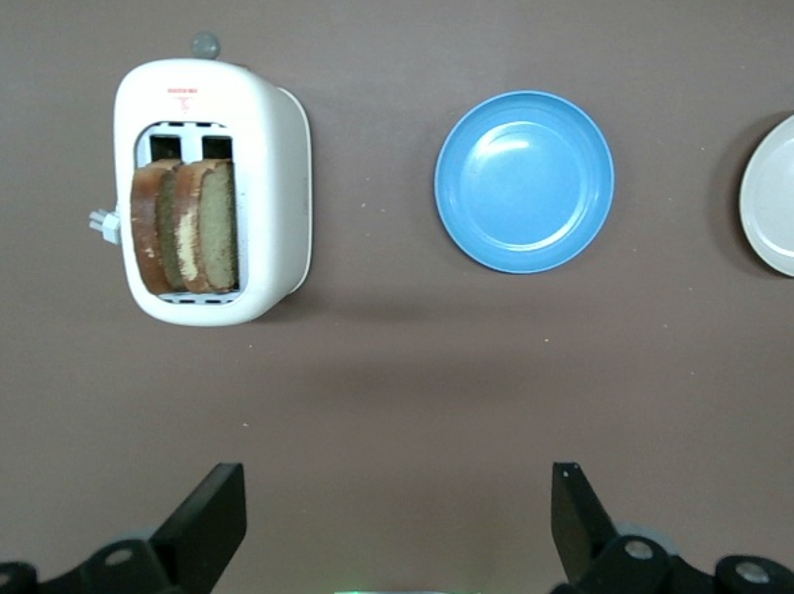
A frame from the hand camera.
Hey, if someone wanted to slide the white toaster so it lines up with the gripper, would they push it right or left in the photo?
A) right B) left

A)

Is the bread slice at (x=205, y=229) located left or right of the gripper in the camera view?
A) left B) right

A)

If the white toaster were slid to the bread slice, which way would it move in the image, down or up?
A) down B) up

A)

